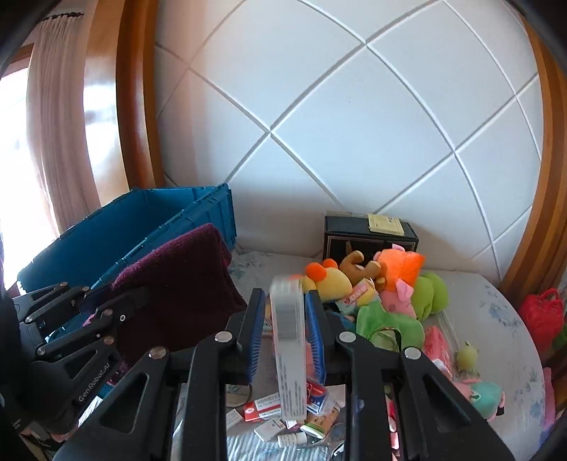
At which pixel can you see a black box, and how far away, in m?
[369,234], 0.567 m

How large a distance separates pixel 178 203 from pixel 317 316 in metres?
0.681

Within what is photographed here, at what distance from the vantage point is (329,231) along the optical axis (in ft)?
1.954

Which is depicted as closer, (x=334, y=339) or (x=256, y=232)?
(x=334, y=339)

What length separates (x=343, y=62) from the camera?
1.502 feet

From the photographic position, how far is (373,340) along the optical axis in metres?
0.364

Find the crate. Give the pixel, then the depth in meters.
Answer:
[142,220], 0.688 meters

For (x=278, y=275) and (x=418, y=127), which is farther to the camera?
(x=278, y=275)

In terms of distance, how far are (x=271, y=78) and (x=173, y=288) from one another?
65.3cm

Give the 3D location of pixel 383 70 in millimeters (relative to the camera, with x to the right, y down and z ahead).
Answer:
(293, -493, 435)

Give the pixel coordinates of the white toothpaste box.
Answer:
(289, 351)

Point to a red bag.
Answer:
(542,316)

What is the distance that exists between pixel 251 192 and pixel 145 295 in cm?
64.0

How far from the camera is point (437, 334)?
371 millimetres

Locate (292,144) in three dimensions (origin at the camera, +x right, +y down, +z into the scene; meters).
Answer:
(0.030, -0.297, 0.632)

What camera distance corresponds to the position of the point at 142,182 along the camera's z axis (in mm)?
715

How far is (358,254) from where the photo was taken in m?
0.519

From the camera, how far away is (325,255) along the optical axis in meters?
0.623

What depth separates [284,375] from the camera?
13.0cm

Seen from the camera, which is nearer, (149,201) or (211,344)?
(211,344)

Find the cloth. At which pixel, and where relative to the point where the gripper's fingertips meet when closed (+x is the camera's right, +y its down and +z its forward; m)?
[184, 277], offset (-0.084, -0.006, 0.040)

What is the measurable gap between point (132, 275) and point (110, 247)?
1.989 ft
